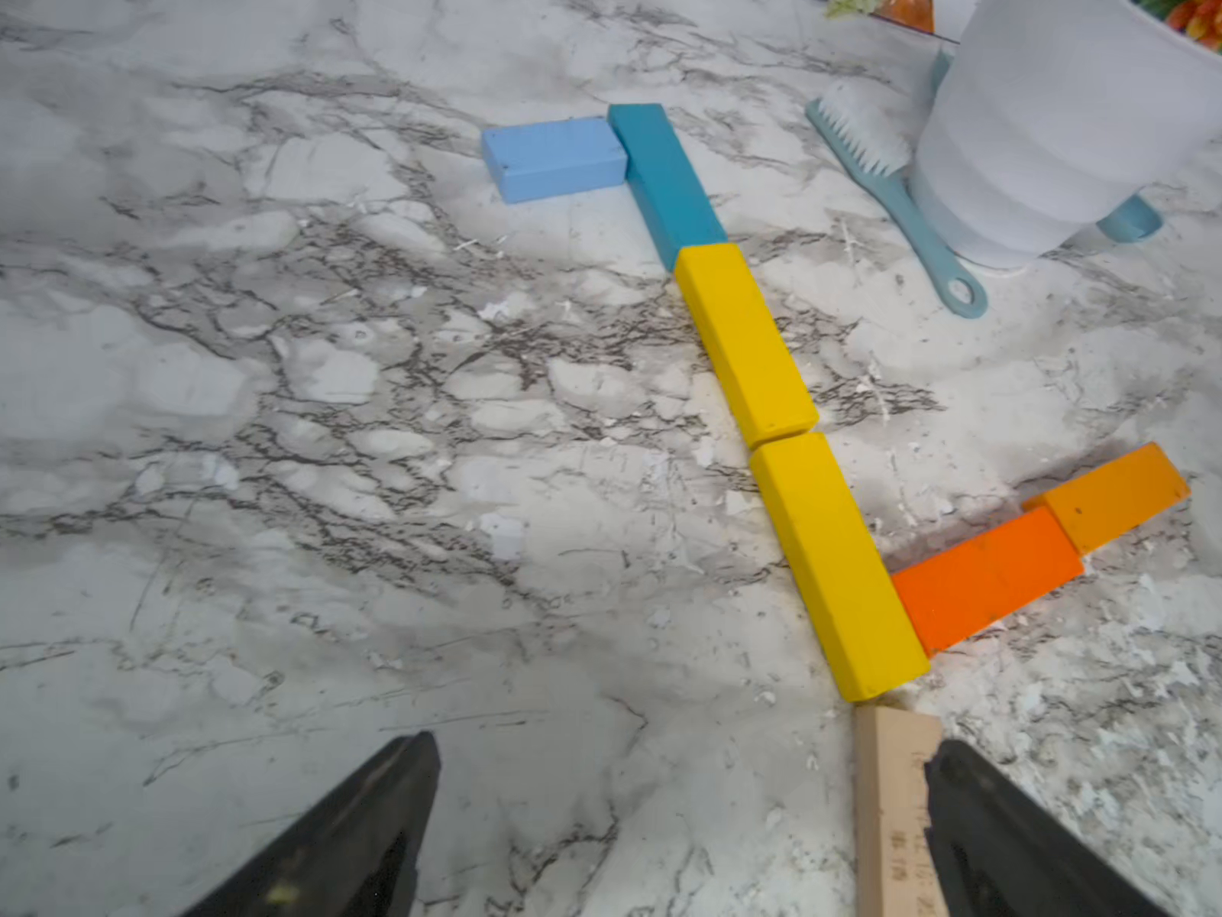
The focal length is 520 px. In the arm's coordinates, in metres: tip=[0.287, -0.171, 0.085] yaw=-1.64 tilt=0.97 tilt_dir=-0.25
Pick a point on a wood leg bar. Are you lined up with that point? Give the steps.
Wood leg bar: at (890, 810)
Spot straight below the gripper: (613, 757)
Gap right in the picture ≈ 0.084 m
Gap up in the picture ≈ -0.014 m
Picture right, in the arm's axes = (cos(yaw), sin(yaw)) = (cos(-1.64), sin(-1.64)) = (-0.069, -0.998)
Picture up, in the arm's axes = (-sin(yaw), cos(yaw)) = (0.998, -0.069)
Move = gap right × picture right + gap up × picture up = 0.084 × (-0.069, -0.998) + (-0.014) × (0.998, -0.069) = (-0.020, -0.083) m
Target = tip + move = (0.287, -0.171) + (-0.020, -0.083) = (0.267, -0.254) m
Distance to move = √((-0.020)² + (-0.083)²) = 0.085 m
Lined up (within 0.02 m)? 0.085 ≥ 0.02, so no
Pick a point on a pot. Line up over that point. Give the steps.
Pot: at (1069, 136)
Spot straight below the gripper: (613, 757)
Gap right in the picture ≈ 0.173 m
Gap up in the picture ≈ 0.221 m
Picture right, in the arm's axes = (cos(yaw), sin(yaw)) = (cos(-1.64), sin(-1.64)) = (-0.069, -0.998)
Picture up, in the arm's axes = (-sin(yaw), cos(yaw)) = (0.998, -0.069)
Move = gap right × picture right + gap up × picture up = 0.173 × (-0.069, -0.998) + 0.221 × (0.998, -0.069) = (0.209, -0.188) m
Target = tip + move = (0.287, -0.171) + (0.209, -0.188) = (0.496, -0.359) m
Distance to move = √(0.209² + (-0.188)²) = 0.281 m
Lined up before the move (within 0.02 m)? 0.281 ≥ 0.02, so no
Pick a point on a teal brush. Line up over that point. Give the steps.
Teal brush: at (884, 183)
Spot straight below the gripper: (613, 757)
Gap right in the picture ≈ 0.142 m
Gap up in the picture ≈ 0.277 m
Picture right, in the arm's axes = (cos(yaw), sin(yaw)) = (cos(-1.64), sin(-1.64)) = (-0.069, -0.998)
Picture up, in the arm's axes = (-sin(yaw), cos(yaw)) = (0.998, -0.069)
Move = gap right × picture right + gap up × picture up = 0.142 × (-0.069, -0.998) + 0.277 × (0.998, -0.069) = (0.267, -0.161) m
Target = tip + move = (0.287, -0.171) + (0.267, -0.161) = (0.554, -0.332) m
Distance to move = √(0.267² + (-0.161)²) = 0.312 m
Lined up before the move (within 0.02 m)? 0.312 ≥ 0.02, so no
